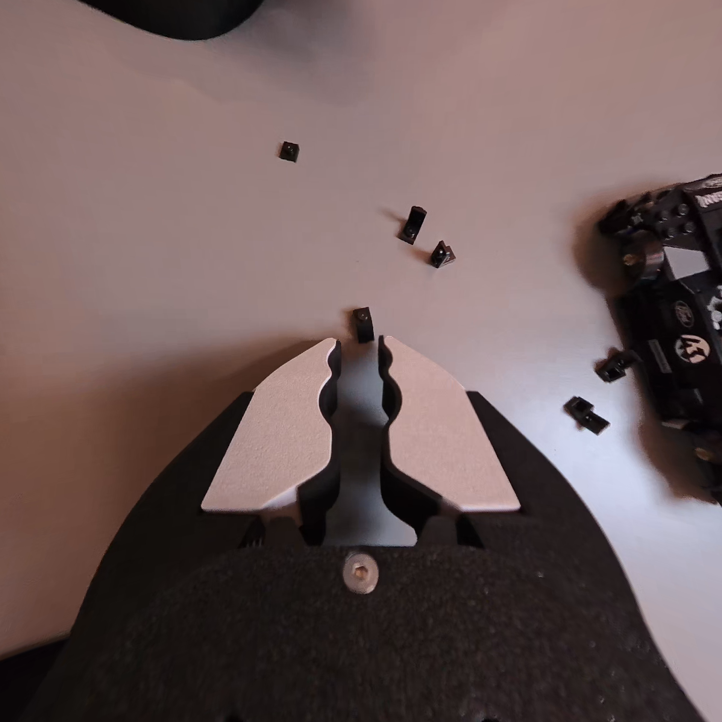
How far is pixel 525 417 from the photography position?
0.151 meters

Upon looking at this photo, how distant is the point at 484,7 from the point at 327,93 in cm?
10.3

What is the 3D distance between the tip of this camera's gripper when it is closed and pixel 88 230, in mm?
153

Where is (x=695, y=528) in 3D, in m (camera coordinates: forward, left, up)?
(0.147, -0.162, -0.081)

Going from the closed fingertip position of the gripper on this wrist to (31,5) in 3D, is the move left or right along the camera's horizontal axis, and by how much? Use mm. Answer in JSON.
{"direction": "left", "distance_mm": 181}

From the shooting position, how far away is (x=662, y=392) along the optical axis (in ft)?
0.484

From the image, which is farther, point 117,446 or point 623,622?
point 117,446

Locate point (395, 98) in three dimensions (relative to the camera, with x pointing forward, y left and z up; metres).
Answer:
(0.165, -0.019, 0.143)

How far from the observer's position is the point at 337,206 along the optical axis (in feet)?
0.523

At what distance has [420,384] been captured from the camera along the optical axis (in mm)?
99

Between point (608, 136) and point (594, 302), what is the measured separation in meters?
0.093

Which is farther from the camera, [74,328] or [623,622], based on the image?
[74,328]

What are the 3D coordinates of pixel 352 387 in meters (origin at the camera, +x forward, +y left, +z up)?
(0.151, 0.004, -0.013)

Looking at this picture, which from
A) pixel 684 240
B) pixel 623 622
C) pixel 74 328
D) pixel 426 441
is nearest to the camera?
pixel 623 622

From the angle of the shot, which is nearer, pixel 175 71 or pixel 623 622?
pixel 623 622

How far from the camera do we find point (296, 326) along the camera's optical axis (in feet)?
0.504

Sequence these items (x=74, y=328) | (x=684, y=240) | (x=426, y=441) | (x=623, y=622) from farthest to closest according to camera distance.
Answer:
1. (x=74, y=328)
2. (x=684, y=240)
3. (x=426, y=441)
4. (x=623, y=622)

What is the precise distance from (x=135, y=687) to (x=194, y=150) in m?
0.205

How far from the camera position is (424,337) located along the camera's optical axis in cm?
15.4

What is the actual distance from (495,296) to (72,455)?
0.223 meters

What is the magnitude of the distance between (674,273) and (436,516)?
0.500 feet

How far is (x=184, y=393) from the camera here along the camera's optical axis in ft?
0.491

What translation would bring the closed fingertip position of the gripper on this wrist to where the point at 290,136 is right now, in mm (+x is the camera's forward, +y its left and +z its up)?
(18, 37, 112)

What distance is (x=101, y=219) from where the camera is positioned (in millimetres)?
157

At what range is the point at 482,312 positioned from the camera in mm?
155

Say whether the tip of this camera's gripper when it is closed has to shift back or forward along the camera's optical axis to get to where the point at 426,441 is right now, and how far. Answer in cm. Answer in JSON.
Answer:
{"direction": "back", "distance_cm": 6.6}

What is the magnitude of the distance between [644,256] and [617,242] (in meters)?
0.029
